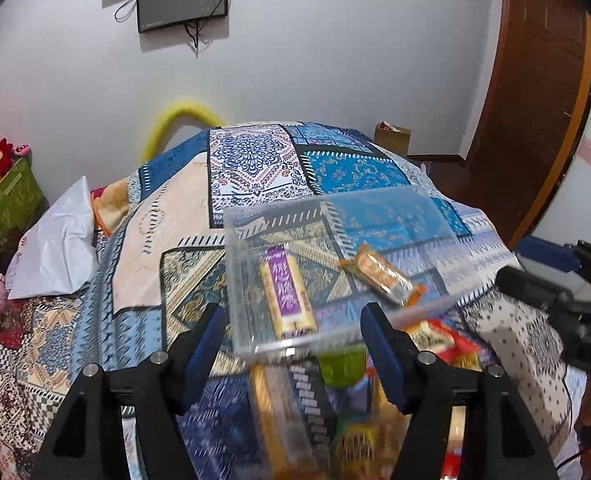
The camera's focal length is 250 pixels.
What distance is there between the cardboard box near (392, 139) and the surface at (490, 193) in m? Answer in a sentence.
Answer: I get 1.131 metres.
Find the depth of the cardboard box near (392, 139). Use m. Answer in a sentence.
Answer: That's 1.197 metres.
For this image, determine the depth of the purple-and-yellow snack bar near (287, 293). Use m. Tell me briefly.
Answer: Close to 0.266 metres.
